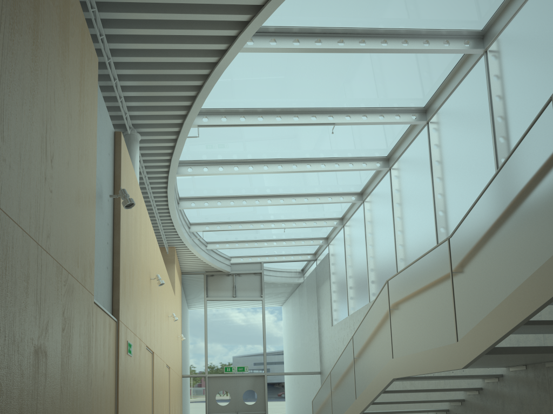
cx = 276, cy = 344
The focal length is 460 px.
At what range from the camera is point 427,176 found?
805 centimetres

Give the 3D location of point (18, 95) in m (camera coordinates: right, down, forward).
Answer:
(-1.25, -1.21, 2.23)

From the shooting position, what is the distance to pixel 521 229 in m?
3.33

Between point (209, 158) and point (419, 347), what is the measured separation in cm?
611

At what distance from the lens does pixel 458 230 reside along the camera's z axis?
4.17 meters

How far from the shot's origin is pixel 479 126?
6495 millimetres

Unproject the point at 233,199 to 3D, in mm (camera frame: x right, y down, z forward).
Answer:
(-1020, -3449, 10899)

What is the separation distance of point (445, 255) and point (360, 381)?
293 cm

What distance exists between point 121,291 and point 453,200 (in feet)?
17.4

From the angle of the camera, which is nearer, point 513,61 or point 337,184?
point 513,61

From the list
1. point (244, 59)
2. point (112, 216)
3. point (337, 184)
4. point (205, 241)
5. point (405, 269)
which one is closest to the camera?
point (112, 216)

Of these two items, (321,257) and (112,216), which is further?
(321,257)

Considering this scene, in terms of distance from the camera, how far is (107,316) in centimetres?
424

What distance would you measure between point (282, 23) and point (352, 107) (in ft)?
7.55

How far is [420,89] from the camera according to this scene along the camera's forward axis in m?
7.40

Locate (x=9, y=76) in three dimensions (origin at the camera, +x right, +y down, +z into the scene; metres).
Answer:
(-1.24, -1.24, 2.13)

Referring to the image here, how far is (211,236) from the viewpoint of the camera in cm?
1360

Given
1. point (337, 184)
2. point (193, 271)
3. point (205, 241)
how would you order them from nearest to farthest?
point (337, 184) → point (205, 241) → point (193, 271)

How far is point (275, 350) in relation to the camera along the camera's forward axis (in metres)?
15.8

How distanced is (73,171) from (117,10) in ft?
9.16

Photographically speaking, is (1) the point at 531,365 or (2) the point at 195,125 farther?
(2) the point at 195,125

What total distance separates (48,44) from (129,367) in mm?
3285

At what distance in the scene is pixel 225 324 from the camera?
15.6 metres
